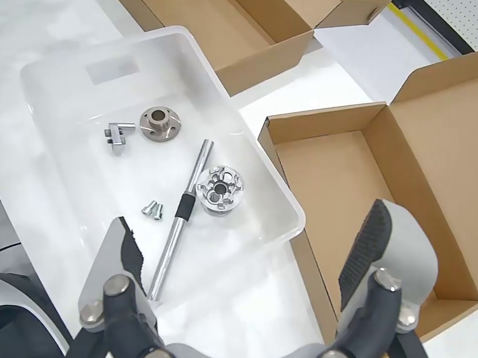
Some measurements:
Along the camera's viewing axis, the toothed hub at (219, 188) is 29 cm out.
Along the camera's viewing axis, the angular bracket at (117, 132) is 32 cm out.
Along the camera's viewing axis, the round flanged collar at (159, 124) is 33 cm out.
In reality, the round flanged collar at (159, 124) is 6 cm wide.
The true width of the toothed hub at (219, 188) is 6 cm.
